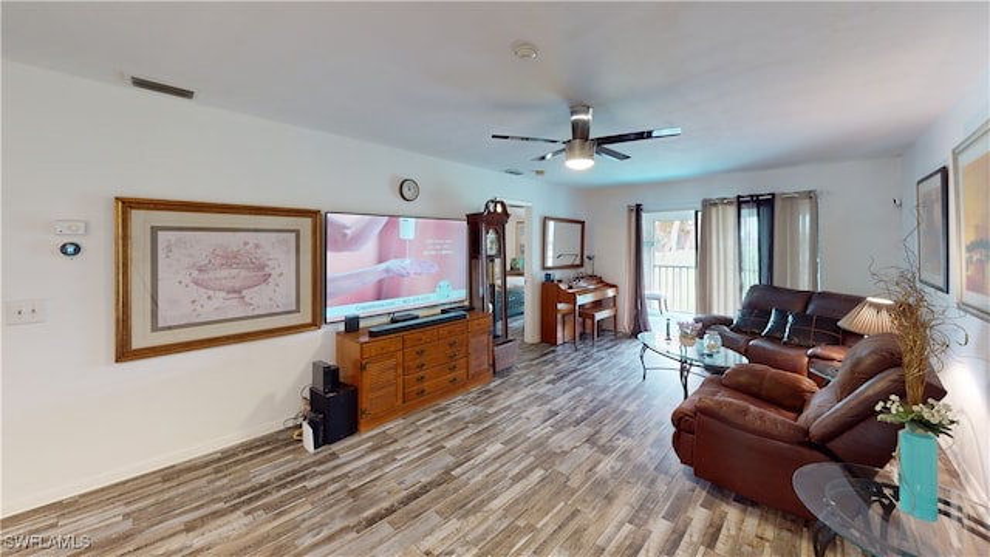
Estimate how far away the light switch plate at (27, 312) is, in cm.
210.9
